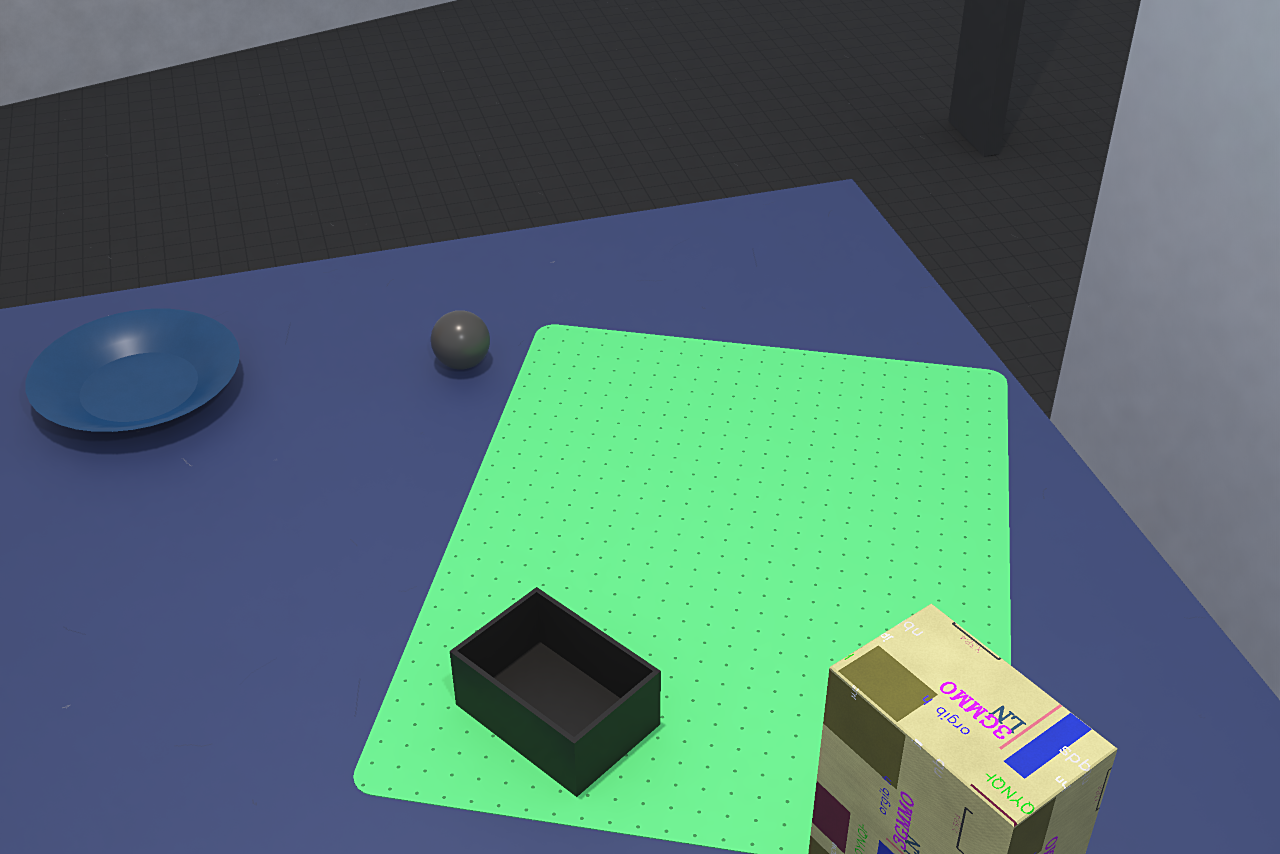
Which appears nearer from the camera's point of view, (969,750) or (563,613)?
(969,750)

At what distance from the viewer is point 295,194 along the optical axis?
101.49 inches

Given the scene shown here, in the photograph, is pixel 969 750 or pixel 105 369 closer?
pixel 969 750

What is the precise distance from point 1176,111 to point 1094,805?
82.2cm

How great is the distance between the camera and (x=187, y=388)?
106.2cm

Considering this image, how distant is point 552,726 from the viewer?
76.9cm

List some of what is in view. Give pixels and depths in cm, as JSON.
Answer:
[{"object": "tray", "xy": [559, 687], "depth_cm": 84.3}]

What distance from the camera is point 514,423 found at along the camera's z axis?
103.5cm

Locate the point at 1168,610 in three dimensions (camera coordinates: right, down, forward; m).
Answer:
(0.317, 0.110, 0.894)

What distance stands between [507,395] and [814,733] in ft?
1.19

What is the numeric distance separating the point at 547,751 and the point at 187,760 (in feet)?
0.65

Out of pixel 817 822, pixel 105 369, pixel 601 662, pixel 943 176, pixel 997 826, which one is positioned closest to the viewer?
pixel 997 826

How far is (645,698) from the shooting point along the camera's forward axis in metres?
0.80

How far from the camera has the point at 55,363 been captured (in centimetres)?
106.6

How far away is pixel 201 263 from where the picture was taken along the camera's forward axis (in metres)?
2.40

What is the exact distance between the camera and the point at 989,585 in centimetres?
91.0

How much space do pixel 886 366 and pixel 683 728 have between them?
37.1cm

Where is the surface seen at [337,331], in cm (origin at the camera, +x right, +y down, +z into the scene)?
(-22.8, -7.2, 112.4)
